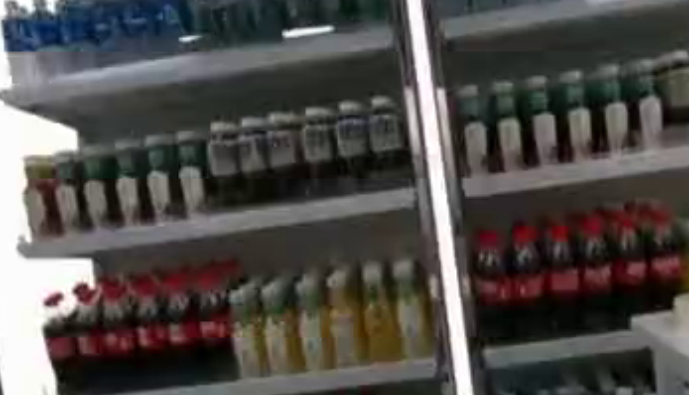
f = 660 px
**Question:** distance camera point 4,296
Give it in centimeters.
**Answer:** 221.6cm or so.

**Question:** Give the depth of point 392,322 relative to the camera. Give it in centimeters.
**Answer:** It's about 137.5cm away.

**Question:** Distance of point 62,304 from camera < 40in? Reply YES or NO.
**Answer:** NO.

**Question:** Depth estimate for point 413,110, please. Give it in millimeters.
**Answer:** 1260mm from the camera.

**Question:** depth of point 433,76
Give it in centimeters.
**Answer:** Point 433,76 sits about 126.1cm away.

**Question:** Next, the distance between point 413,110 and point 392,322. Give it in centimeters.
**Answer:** ~44.4cm

